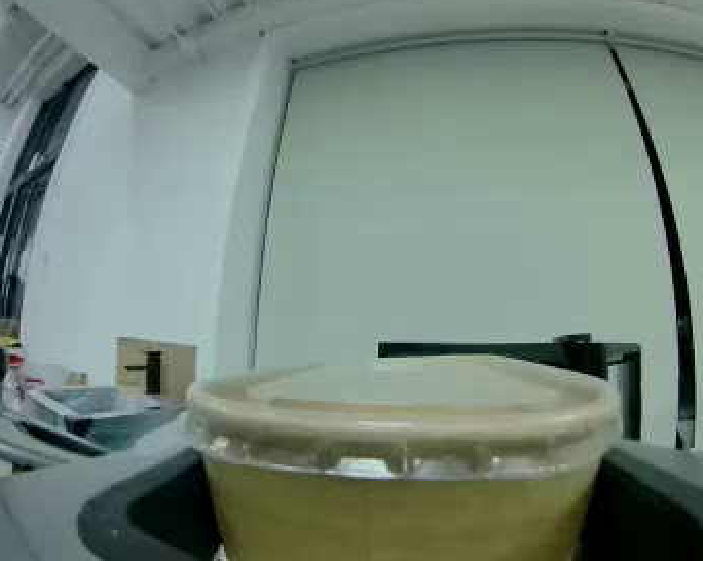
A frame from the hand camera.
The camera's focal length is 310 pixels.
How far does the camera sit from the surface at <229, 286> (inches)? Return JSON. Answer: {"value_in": 50.0}
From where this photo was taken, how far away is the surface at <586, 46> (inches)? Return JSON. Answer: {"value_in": 43.6}
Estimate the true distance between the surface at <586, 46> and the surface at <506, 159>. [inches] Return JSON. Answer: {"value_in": 35.6}
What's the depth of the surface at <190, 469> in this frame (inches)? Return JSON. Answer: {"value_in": 3.2}
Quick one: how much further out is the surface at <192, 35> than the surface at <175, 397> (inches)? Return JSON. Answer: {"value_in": 22.4}
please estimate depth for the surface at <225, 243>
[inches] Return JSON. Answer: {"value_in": 49.8}
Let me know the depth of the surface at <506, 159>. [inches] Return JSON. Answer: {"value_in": 44.8}
